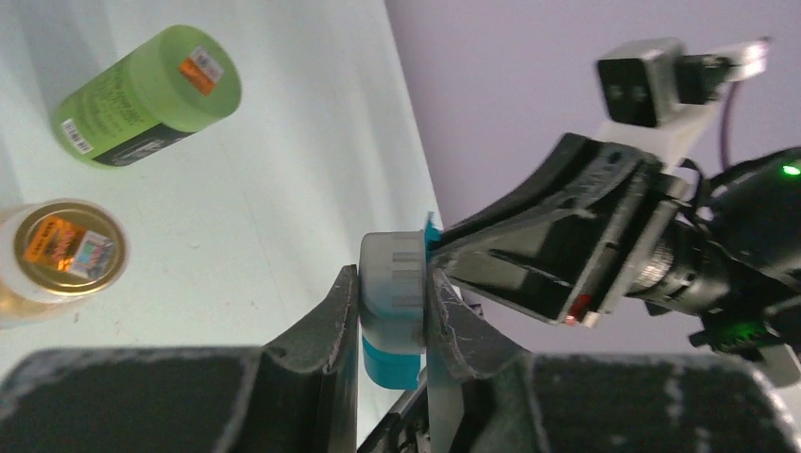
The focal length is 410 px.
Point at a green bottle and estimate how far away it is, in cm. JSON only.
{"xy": [168, 90], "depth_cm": 19.6}
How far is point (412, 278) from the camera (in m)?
0.133
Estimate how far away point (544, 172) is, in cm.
23.6
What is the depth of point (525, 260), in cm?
21.6
